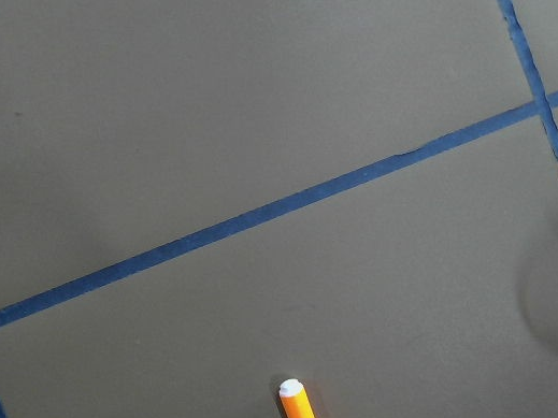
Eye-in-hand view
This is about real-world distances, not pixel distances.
The direct distance between point (x=216, y=272) and point (x=40, y=246) works out to 0.11 m.
From where the picture was taken, point (x=111, y=260) is about 0.31 m away.
The distance between the lens and point (x=375, y=379) is 0.33 m.
The depth at point (x=99, y=133) is 0.31 m.
Going straight from point (x=375, y=379) to point (x=99, y=133) covers 0.24 m.
The photo places point (x=110, y=13) at a depth of 0.31 m.
The depth at point (x=216, y=272) is 0.32 m.
